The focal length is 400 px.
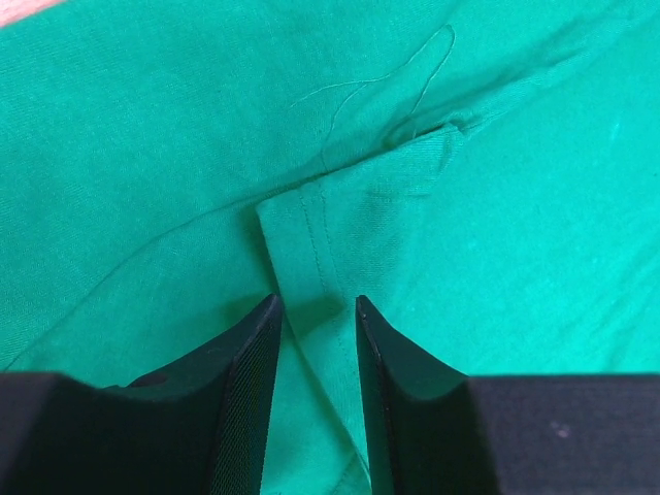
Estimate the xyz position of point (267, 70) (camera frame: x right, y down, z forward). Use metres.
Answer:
(-0.022, -0.063, 0.138)

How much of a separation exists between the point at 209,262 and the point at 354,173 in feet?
0.207

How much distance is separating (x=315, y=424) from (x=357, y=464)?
0.035m

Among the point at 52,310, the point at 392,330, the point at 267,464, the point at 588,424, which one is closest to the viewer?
the point at 588,424

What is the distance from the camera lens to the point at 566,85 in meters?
0.184

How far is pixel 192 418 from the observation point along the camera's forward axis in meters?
0.060

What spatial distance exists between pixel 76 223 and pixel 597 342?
268 mm

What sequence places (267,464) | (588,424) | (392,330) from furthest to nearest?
(267,464), (392,330), (588,424)

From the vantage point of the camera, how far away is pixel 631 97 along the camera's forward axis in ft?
0.658

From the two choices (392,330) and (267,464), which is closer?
(392,330)

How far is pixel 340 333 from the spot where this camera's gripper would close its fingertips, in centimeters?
2.8

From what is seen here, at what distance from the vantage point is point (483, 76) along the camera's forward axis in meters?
0.165

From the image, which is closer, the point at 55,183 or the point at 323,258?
the point at 55,183

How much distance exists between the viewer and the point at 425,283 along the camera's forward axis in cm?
18.1

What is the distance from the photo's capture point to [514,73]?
0.558 feet

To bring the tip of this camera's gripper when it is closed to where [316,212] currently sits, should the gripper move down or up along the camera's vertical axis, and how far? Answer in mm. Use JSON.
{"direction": "up", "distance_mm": 32}

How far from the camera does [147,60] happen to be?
12.6 cm

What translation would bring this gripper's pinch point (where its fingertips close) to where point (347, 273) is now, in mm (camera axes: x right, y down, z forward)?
(12, -8, 16)

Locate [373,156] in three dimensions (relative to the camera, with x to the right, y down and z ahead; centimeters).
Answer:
(1.6, -3.8, 15.6)

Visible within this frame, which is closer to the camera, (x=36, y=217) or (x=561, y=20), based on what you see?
(x=36, y=217)

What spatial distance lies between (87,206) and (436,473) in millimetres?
128

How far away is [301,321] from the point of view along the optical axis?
163 millimetres

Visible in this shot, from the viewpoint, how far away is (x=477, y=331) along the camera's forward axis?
20.0 cm

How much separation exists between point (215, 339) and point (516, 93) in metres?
0.159

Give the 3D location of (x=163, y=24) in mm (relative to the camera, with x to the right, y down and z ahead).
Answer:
(-53, -72, 125)

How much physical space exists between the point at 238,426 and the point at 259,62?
11.4cm

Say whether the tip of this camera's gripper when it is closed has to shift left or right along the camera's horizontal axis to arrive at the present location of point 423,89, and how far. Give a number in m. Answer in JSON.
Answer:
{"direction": "right", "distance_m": 0.041}
